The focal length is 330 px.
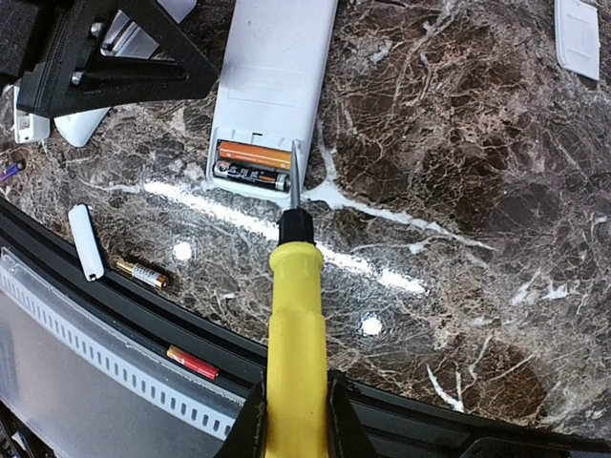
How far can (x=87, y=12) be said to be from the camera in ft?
0.269

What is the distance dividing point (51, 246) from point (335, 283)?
26.0 centimetres

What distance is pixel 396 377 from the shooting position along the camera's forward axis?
19.8 centimetres

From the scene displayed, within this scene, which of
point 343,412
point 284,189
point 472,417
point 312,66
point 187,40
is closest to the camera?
point 343,412

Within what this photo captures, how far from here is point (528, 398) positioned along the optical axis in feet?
0.591

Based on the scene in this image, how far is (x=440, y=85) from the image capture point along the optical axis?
0.150 metres

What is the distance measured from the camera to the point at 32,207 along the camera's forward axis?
242 mm

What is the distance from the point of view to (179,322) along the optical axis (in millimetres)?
227

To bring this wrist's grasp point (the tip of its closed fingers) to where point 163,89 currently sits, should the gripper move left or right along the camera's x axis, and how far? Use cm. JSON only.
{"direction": "left", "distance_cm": 6.0}

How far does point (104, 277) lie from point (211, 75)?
190mm

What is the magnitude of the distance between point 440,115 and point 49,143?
11.64 inches

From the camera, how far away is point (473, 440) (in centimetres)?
19.9

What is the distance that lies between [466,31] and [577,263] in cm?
15.4

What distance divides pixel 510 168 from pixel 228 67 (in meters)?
0.162

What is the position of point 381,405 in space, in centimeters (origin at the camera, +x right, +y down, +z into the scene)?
(6.1, 12.6, 20.7)

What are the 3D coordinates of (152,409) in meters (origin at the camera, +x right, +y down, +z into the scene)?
(-0.140, 0.175, 0.263)

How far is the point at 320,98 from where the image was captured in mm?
166

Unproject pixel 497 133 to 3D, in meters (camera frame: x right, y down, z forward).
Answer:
(0.109, -0.052, 0.149)

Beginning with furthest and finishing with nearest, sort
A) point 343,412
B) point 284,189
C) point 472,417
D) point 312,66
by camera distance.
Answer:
1. point 472,417
2. point 284,189
3. point 312,66
4. point 343,412

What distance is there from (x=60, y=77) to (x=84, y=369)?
0.310 m

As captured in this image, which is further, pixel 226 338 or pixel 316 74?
pixel 226 338

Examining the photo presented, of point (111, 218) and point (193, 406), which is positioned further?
point (193, 406)

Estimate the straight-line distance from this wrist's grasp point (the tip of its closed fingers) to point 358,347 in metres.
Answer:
0.115

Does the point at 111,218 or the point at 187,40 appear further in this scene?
the point at 111,218

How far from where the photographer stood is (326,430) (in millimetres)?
68

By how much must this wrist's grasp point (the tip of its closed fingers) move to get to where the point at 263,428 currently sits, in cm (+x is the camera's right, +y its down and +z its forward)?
(-0.8, -0.6, -2.8)

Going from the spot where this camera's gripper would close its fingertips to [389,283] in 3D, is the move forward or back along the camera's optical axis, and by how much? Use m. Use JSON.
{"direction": "forward", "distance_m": 0.090}
